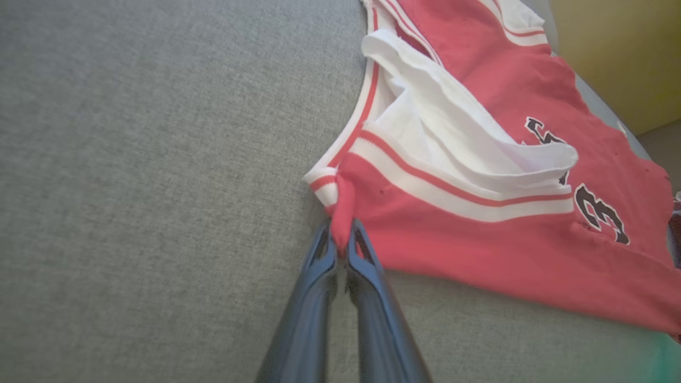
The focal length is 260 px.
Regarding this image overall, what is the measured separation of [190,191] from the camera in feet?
0.320

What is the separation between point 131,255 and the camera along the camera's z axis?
0.087 meters

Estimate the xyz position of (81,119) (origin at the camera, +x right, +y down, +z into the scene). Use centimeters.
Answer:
(-9.2, -3.0, 8.7)

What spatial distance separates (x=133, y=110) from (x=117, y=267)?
0.189 feet

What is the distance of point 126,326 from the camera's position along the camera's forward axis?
3.29 inches

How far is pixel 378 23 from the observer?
160mm

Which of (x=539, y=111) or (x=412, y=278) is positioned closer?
(x=412, y=278)

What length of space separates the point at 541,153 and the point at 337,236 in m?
0.129

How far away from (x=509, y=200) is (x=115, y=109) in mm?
188

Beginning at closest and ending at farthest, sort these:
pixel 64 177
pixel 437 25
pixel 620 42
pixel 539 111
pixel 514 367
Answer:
pixel 64 177
pixel 514 367
pixel 437 25
pixel 539 111
pixel 620 42

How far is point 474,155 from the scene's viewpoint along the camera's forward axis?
14.5 cm

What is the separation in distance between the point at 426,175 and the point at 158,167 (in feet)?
0.357

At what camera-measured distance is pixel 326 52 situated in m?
0.140

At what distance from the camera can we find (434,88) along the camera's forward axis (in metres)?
0.144

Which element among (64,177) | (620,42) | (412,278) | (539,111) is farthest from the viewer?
(620,42)

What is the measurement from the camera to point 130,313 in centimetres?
8.5

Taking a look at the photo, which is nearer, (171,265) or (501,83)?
(171,265)

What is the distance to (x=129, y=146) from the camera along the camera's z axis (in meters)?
0.092

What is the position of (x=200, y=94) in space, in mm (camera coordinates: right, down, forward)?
(-58, -45, 106)

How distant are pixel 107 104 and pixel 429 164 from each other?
13.0 cm

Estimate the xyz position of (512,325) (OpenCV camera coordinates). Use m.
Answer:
(0.106, 0.076, 0.157)
